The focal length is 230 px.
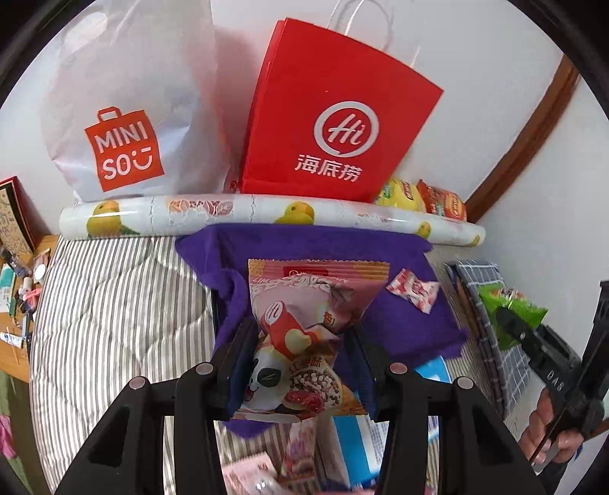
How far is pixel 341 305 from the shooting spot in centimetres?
9.6

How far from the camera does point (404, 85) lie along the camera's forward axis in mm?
200

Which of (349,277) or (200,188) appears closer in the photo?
(349,277)

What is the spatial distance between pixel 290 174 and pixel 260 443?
0.32m

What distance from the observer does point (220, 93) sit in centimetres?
26.4

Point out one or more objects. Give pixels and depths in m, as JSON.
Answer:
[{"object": "candy", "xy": [413, 296], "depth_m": 0.307}, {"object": "pink snack pack", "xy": [300, 342], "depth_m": 0.089}]

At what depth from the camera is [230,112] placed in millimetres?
298

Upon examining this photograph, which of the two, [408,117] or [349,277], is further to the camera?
[408,117]

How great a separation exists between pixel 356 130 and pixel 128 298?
33.8cm

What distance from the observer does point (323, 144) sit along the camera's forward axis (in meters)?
0.27

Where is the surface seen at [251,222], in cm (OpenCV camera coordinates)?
(-5.9, -5.0, 27.5)

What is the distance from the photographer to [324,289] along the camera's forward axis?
9.5cm

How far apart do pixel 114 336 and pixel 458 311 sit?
52.6 cm

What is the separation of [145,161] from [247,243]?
160 mm

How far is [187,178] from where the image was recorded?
24.1 cm

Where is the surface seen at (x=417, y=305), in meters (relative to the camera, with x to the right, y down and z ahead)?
(0.169, 0.059, 0.304)

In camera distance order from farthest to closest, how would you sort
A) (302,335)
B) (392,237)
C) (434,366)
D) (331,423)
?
(392,237) > (434,366) > (331,423) > (302,335)

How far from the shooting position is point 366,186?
342 millimetres
